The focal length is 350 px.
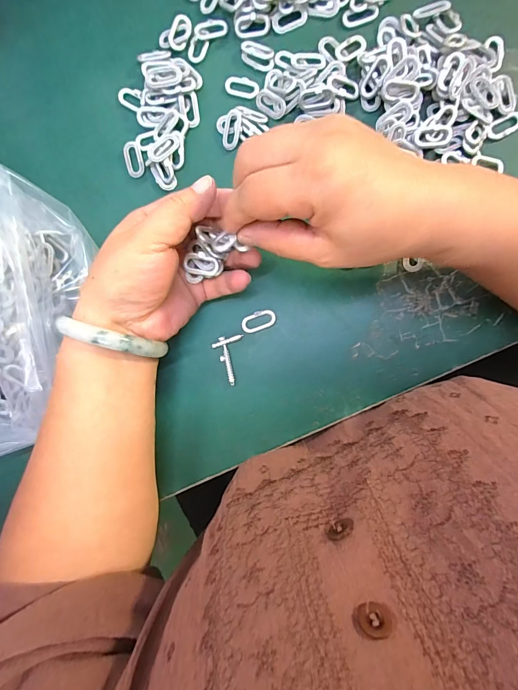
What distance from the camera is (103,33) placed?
0.28 metres

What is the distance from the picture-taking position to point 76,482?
20.5cm

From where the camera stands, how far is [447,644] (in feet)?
0.42

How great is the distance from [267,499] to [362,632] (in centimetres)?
8.1

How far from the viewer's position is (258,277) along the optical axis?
26.5 cm

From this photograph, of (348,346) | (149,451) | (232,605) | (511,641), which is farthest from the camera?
(348,346)

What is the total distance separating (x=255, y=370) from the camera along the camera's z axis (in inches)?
10.46

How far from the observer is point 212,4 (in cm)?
27.0

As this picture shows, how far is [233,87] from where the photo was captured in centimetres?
27.1

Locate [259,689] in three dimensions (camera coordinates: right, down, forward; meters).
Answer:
(0.000, 0.124, 0.125)

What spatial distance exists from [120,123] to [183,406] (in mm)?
231

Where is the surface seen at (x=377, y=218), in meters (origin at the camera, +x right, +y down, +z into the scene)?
(0.056, -0.059, 0.164)

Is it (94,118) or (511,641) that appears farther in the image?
(94,118)

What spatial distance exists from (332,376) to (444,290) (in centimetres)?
10.4

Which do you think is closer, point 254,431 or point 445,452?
point 445,452

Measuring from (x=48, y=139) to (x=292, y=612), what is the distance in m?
0.36

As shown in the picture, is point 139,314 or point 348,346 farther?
point 348,346

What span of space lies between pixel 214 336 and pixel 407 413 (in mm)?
144

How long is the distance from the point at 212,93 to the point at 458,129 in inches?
7.33

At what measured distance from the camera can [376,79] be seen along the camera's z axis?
253 mm

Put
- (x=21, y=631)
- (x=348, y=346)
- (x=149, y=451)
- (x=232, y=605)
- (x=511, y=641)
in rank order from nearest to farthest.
(x=511, y=641) < (x=232, y=605) < (x=21, y=631) < (x=149, y=451) < (x=348, y=346)

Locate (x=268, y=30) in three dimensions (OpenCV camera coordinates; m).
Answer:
(0.007, -0.242, 0.268)

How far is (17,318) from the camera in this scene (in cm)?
25.9
